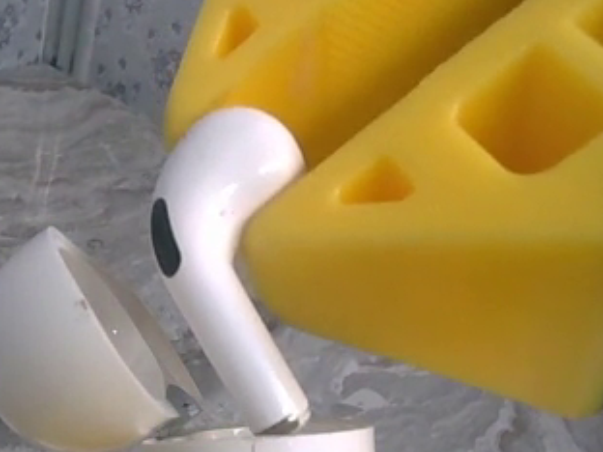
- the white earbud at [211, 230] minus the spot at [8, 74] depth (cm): -72.1
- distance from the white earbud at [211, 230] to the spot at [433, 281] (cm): 1.9
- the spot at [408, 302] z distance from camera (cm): 6.7
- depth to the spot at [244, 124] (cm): 6.9
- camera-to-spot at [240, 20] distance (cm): 8.2
